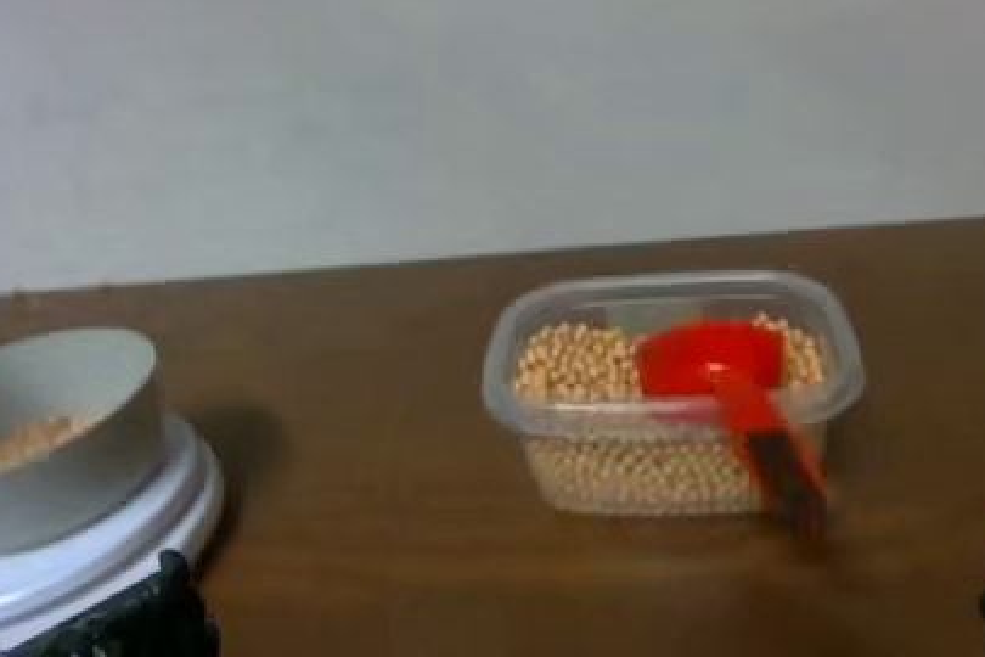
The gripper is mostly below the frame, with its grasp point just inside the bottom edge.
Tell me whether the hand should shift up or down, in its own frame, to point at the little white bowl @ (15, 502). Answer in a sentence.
In the tool frame, pointing straight at the little white bowl @ (15, 502) requires the gripper to move down.
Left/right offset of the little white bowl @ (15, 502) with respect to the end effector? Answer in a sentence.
Seen from the wrist camera, the little white bowl @ (15, 502) is offset from the fingertips by 21.6cm to the left.
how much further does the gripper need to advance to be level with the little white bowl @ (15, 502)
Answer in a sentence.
Projected onto the approach axis, the distance from the fingertips to the little white bowl @ (15, 502) comes to 17.1cm.
